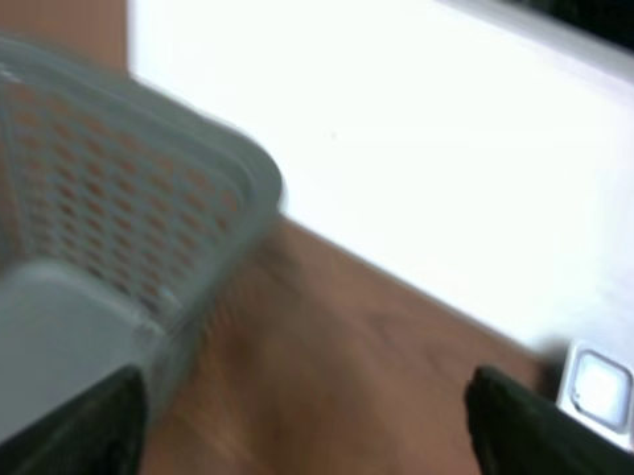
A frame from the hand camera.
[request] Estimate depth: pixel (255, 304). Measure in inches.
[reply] 22.2 in
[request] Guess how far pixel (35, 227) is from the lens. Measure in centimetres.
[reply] 44.1 cm
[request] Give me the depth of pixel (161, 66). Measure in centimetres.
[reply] 60.1 cm
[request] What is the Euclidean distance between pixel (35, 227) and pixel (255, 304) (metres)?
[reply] 0.268 m
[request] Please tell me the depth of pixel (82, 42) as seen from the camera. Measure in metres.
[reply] 0.593 m
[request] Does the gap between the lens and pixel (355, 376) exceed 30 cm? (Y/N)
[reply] Y
